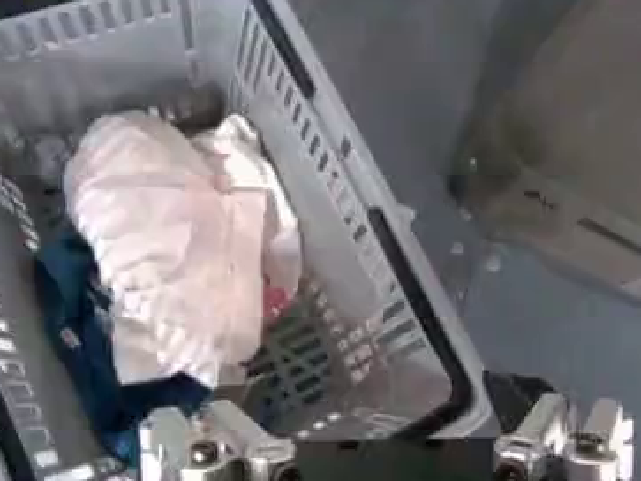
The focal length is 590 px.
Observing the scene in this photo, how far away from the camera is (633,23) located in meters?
0.41

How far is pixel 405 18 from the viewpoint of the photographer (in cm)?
80.5

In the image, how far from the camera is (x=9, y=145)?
0.61 m

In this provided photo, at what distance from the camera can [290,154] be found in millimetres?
551

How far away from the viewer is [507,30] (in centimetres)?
82.2

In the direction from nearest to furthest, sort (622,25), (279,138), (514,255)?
1. (622,25)
2. (279,138)
3. (514,255)

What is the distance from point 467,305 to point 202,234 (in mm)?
328

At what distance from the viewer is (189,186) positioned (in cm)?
55.6

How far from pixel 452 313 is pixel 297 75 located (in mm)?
233

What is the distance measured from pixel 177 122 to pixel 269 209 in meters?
0.17

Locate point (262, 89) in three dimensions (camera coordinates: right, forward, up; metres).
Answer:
(-0.054, 0.559, 0.142)

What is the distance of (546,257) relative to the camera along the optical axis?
70.9cm

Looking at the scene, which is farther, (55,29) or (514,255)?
(514,255)

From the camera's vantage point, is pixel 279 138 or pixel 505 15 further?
pixel 505 15

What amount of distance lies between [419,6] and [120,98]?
0.44 meters

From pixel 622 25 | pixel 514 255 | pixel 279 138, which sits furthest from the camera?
pixel 514 255

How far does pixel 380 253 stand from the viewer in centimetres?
44.9

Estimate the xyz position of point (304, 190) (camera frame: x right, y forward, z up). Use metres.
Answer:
(-0.014, 0.548, 0.047)

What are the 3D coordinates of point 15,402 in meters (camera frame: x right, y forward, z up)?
(-0.201, 0.393, -0.107)

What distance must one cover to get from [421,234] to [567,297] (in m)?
0.20

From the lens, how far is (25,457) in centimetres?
36.1

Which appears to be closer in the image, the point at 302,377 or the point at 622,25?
the point at 622,25

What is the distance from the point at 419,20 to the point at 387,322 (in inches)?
19.85
